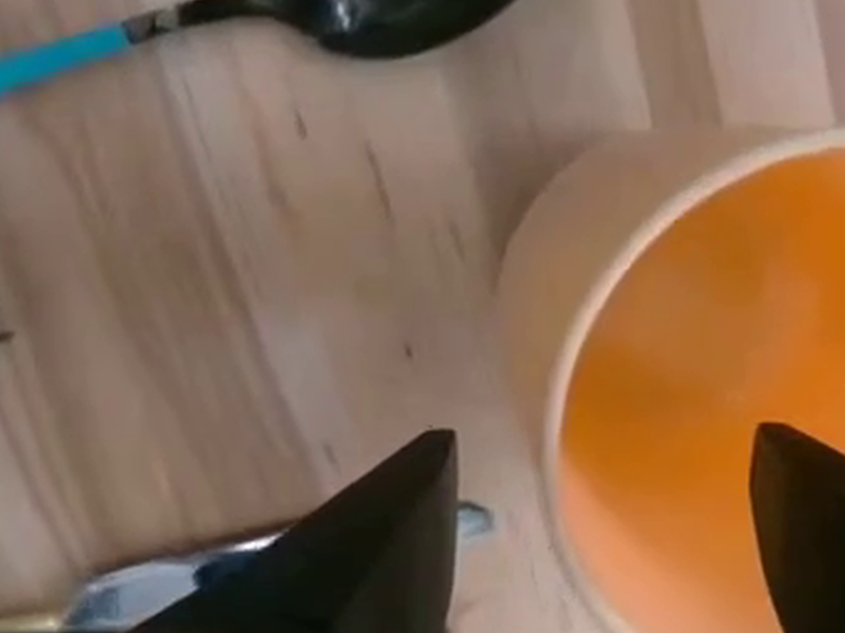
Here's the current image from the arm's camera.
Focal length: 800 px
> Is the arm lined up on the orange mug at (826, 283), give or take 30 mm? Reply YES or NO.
NO
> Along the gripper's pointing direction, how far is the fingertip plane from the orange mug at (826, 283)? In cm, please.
8.3 cm
